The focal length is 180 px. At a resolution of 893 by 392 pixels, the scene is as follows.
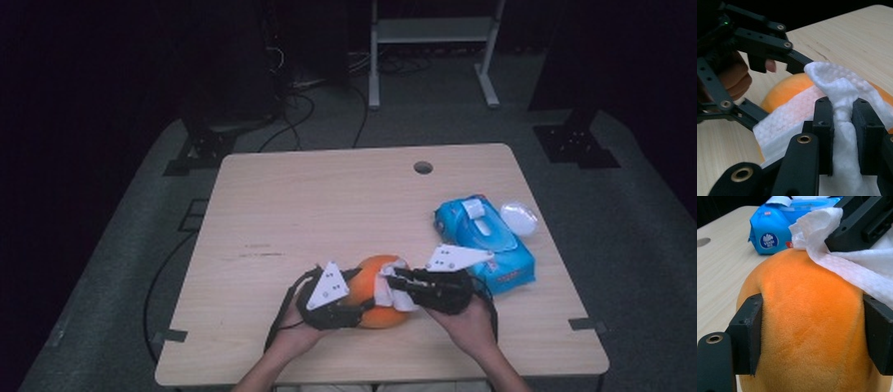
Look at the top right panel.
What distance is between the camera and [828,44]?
41.3 centimetres

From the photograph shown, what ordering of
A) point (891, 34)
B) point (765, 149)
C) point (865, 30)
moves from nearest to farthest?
point (765, 149) < point (891, 34) < point (865, 30)

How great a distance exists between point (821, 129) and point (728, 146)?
8.27 inches

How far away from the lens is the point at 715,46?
0.525 feet

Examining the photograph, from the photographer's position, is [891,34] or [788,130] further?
[891,34]

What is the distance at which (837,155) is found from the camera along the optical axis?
7.8 cm

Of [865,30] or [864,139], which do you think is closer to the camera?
[864,139]

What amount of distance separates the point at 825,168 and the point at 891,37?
1.386 feet

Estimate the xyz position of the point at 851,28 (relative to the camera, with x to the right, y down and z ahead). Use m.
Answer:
(0.154, -0.190, 0.463)

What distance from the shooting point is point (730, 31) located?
16.5 cm

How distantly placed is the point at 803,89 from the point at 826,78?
19mm

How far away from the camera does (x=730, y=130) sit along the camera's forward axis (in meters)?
0.272

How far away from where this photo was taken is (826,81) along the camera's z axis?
4.91 inches

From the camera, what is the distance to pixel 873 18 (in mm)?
490

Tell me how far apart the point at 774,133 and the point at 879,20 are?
1.663ft

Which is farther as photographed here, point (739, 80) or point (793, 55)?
point (739, 80)

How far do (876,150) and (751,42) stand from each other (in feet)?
0.449

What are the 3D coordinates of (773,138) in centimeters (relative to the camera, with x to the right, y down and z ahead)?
(-1.1, 2.2, 9.8)

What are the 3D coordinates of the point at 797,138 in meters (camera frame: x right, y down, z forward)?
(0.001, 0.016, 0.070)

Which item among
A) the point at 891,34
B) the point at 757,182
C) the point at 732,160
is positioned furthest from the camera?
the point at 891,34

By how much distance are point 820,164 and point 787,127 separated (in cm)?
3.2

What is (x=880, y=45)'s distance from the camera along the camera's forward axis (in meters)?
0.371

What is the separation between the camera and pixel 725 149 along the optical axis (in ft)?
0.818
